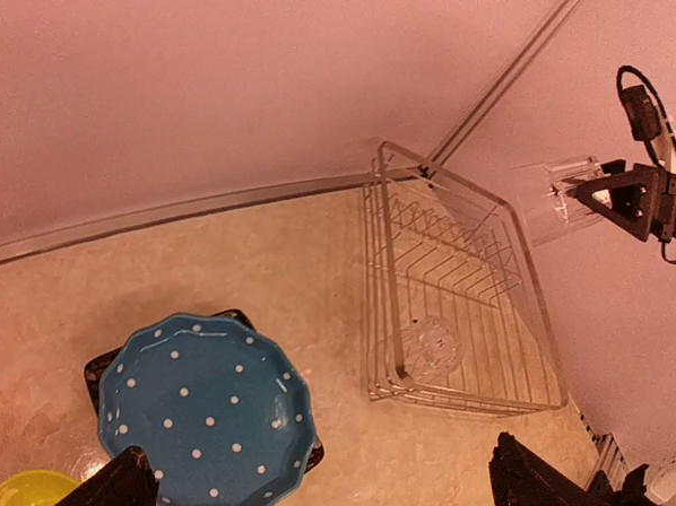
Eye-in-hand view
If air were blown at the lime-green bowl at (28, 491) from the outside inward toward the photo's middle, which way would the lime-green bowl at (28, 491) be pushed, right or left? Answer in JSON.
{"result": "right"}
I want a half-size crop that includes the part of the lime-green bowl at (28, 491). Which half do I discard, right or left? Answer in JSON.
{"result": "right"}
